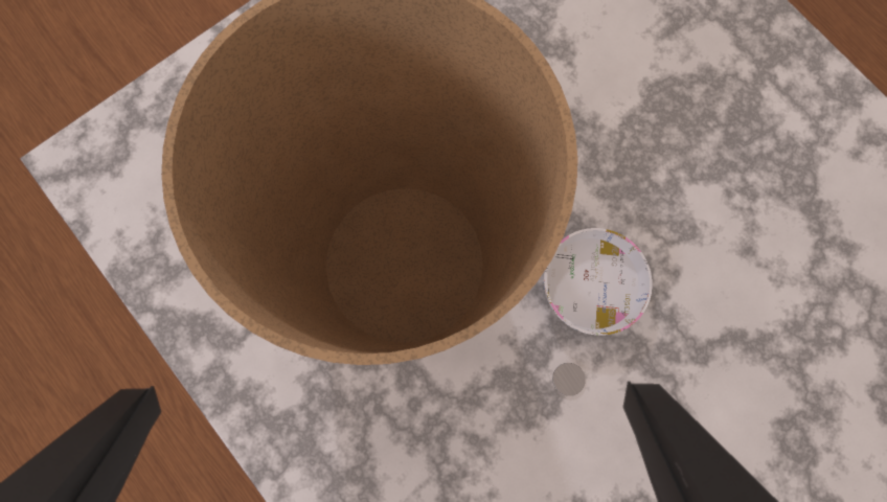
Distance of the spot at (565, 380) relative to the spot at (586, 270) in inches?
3.1
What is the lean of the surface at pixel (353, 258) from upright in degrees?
90
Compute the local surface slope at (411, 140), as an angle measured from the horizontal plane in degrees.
87
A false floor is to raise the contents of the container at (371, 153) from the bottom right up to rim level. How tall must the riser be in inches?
8.7
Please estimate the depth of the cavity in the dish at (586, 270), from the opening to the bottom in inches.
0.5
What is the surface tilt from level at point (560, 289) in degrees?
0
